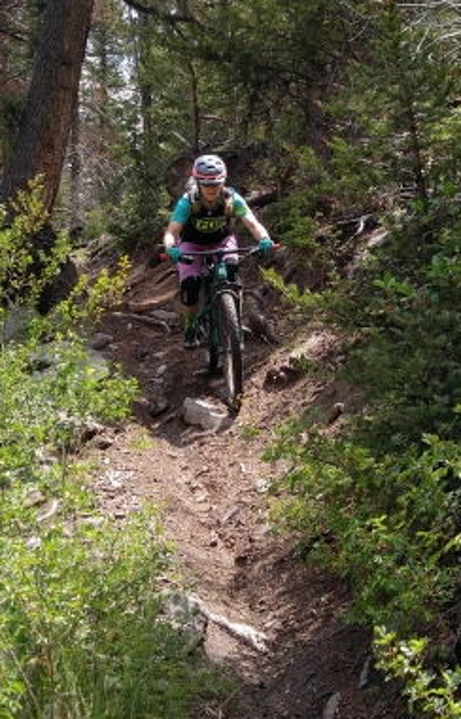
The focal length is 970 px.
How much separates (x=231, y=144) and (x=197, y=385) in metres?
5.70

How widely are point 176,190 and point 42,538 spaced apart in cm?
1128

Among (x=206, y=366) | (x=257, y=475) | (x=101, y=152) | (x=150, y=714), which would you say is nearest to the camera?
(x=150, y=714)

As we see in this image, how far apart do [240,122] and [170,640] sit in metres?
7.62

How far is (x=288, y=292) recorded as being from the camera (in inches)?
204

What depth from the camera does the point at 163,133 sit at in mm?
15339

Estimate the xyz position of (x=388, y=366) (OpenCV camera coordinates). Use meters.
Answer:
(0.75, 0.03, 4.70)

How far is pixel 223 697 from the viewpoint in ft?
15.9

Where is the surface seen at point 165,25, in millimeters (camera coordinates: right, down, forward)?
(-721, -3669, 10568)

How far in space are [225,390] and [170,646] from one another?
4472 millimetres

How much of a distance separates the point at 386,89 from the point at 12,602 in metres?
3.07

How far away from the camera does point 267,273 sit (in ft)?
16.6

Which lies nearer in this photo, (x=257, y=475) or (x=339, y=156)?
(x=339, y=156)

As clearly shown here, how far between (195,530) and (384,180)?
3.06m

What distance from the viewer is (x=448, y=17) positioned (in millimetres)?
6538

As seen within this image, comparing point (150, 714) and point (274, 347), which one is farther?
point (274, 347)

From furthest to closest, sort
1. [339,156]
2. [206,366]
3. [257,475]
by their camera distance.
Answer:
[206,366], [257,475], [339,156]

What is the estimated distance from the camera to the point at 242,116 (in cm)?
1105

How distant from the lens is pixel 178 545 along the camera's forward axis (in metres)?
6.55

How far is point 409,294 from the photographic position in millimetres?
4746

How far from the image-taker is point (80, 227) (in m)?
20.8

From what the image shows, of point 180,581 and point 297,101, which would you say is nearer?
point 180,581

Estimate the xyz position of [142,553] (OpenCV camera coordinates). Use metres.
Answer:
(-0.46, 1.01, 5.05)
